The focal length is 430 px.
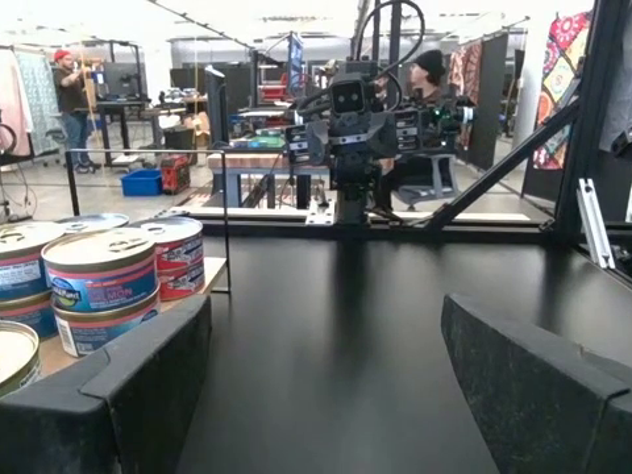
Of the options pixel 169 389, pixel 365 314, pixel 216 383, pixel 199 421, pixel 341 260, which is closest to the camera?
pixel 169 389

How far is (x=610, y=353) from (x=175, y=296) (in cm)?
43.0

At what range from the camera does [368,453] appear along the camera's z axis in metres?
0.296

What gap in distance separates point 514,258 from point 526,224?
154 millimetres

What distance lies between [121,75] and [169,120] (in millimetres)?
620

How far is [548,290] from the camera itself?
1.797 ft

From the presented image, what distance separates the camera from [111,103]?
389.5 cm

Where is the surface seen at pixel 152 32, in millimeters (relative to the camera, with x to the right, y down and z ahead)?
(-1466, -1829, 3729)

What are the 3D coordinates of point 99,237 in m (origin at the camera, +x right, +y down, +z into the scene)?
(-0.185, 0.000, 0.354)

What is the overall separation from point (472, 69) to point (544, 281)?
394.2 centimetres

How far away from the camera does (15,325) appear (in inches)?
9.87

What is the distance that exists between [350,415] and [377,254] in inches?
13.86

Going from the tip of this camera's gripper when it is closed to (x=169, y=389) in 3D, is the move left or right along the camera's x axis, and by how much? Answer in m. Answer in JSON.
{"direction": "left", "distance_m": 0.031}

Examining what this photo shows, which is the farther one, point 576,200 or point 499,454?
point 576,200

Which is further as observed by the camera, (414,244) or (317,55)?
(317,55)

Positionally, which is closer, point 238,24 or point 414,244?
point 414,244

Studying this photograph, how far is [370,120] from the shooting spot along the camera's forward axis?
0.553 metres

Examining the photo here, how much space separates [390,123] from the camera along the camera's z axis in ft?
1.805

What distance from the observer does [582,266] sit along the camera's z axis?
24.71 inches

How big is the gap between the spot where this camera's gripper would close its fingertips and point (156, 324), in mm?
45

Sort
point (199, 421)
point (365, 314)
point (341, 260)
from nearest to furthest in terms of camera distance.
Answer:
1. point (199, 421)
2. point (365, 314)
3. point (341, 260)

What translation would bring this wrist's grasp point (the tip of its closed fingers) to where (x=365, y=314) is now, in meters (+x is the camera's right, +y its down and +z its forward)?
(0.050, 0.066, 0.372)

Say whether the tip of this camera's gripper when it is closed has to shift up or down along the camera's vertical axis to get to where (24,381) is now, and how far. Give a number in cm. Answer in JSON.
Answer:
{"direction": "down", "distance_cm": 5.8}

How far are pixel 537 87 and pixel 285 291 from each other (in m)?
3.878

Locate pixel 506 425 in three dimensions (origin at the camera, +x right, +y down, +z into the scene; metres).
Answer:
(0.036, 0.036, 0.083)

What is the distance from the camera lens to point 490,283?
0.566 meters

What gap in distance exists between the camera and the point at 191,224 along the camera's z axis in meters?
0.456
